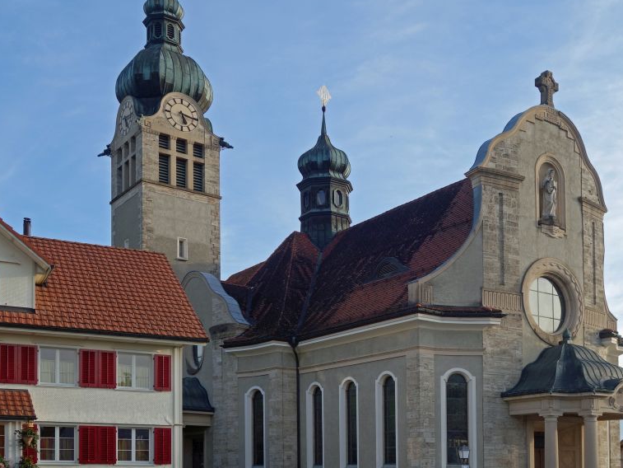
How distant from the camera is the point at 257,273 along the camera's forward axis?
47.4 metres

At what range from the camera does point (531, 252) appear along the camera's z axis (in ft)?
121

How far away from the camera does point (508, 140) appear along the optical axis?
3696 centimetres

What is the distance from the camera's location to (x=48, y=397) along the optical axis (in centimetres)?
3112

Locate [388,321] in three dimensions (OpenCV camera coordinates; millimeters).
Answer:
(2600, 2946, 34775)

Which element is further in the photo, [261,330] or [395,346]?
[261,330]

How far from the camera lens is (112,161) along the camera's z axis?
51.2 m

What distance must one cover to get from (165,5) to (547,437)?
2986cm

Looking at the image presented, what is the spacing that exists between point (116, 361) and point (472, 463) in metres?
11.9

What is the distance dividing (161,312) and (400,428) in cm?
876

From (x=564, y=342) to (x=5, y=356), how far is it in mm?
18195

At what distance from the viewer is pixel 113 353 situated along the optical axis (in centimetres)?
3245

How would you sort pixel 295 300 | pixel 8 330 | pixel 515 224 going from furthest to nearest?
1. pixel 295 300
2. pixel 515 224
3. pixel 8 330

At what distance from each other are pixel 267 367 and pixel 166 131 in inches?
538

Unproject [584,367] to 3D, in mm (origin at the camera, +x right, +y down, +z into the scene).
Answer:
(8934, 4373, 33637)

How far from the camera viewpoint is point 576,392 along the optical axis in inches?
1290

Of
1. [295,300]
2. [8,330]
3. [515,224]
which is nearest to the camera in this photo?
[8,330]

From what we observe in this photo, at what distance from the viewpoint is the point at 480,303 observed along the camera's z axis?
3498cm

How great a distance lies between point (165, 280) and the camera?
35.6 metres

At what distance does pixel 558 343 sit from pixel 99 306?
15.8 metres

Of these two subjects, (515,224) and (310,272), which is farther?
(310,272)

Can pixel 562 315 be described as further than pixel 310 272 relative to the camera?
No

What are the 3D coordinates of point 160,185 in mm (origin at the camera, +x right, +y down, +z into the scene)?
(-6932, -2203, 47784)
